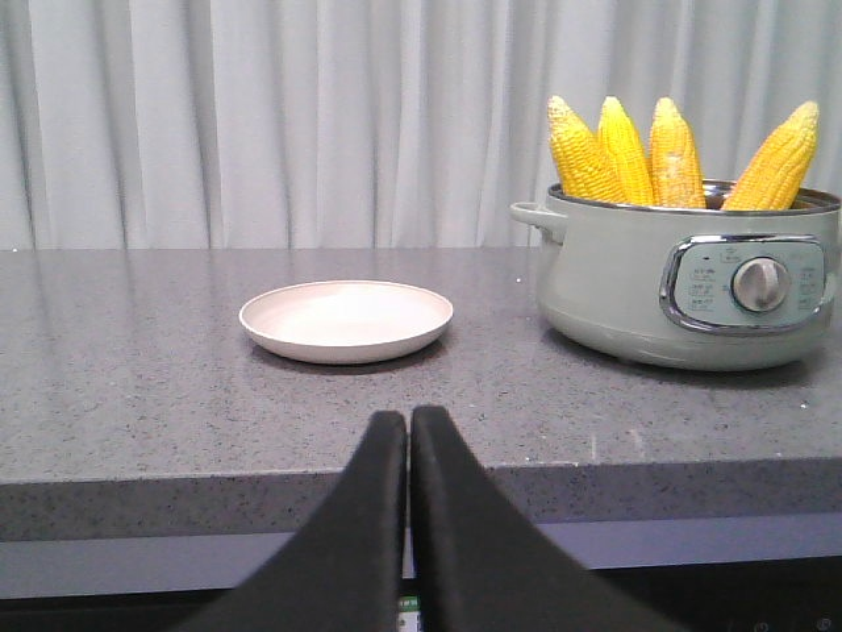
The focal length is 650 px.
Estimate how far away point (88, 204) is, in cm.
96.0
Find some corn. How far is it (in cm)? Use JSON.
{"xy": [767, 184], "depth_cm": 57.4}
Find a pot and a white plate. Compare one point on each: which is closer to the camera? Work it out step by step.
Pot: at (708, 289), depth ≈ 47.2 cm
White plate: at (322, 321), depth ≈ 62.3 cm
Depths: 47.2 < 62.3
Closer: pot
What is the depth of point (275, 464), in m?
0.394
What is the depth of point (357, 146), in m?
0.959
